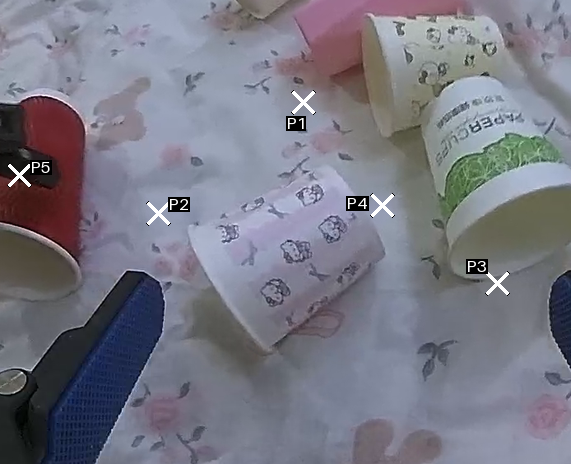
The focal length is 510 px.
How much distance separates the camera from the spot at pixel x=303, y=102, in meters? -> Approximately 0.314 m
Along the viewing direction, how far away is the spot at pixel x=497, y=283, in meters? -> Approximately 0.231 m
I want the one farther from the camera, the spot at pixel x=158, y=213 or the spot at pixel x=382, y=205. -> The spot at pixel x=158, y=213
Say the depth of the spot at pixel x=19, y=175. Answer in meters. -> Approximately 0.227 m
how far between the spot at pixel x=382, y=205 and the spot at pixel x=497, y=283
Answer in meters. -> Approximately 0.074 m
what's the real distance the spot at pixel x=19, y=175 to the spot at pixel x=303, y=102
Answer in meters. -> Approximately 0.178 m
